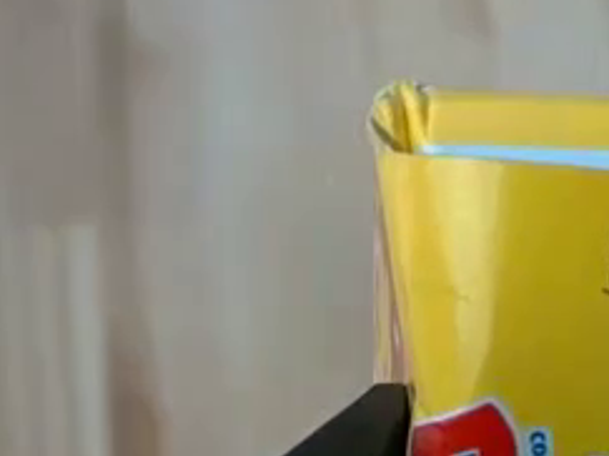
Which of these is closer to the viewer: the surface at <169, 103> or the surface at <492, 344>?
The surface at <492, 344>
The surface at <607, 369> or the surface at <527, 66>: which one is farther away from the camera?
The surface at <527, 66>
Which is at less depth: the surface at <547, 367> or the surface at <116, 88>?
The surface at <547, 367>
